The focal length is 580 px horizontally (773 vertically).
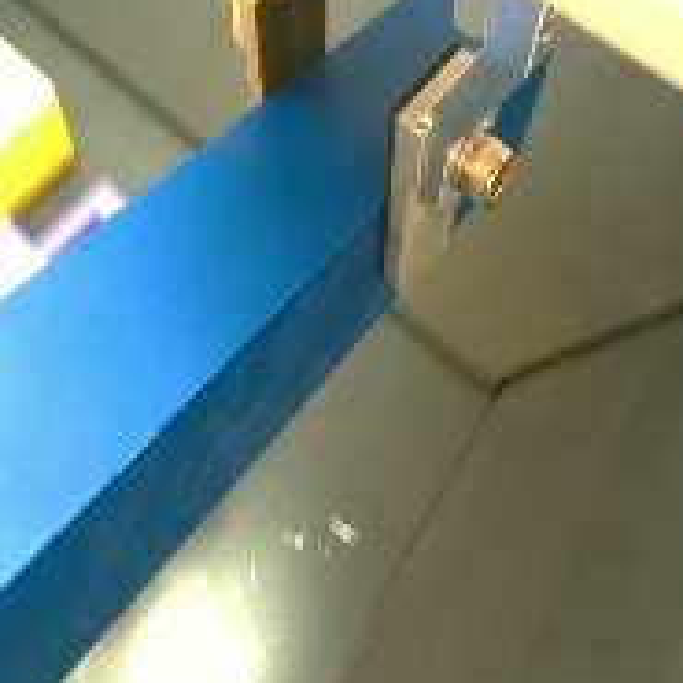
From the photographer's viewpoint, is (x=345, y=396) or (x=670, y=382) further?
(x=345, y=396)

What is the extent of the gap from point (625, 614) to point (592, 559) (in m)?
0.027

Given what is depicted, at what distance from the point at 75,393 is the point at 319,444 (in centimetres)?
29.1

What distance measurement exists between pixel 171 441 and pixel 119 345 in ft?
0.052

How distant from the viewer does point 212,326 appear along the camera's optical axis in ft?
0.331

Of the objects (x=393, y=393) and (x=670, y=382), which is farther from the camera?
(x=393, y=393)

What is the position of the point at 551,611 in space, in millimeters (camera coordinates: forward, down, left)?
(274, 94, -97)

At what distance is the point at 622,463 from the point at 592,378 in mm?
59

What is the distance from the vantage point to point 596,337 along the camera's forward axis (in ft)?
1.201

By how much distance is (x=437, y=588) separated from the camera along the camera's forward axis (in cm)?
31.7

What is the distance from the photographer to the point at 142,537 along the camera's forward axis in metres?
0.103

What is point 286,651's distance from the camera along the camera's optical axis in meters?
0.327

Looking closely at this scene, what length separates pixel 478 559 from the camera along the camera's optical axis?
1.035 feet

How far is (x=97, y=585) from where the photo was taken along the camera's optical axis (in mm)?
98

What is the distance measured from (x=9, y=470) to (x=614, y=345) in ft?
1.155

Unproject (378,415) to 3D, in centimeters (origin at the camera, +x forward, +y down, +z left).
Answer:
(39.0, 3.7, -2.4)

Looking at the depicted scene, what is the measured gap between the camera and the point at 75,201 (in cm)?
44.8

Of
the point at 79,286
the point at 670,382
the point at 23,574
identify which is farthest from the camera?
the point at 670,382

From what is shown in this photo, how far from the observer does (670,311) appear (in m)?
0.348

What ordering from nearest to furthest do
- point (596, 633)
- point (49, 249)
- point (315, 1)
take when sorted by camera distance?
1. point (315, 1)
2. point (596, 633)
3. point (49, 249)

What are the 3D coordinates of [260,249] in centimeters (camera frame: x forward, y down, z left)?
(11.1, -1.3, 1.6)

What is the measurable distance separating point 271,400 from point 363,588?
246mm
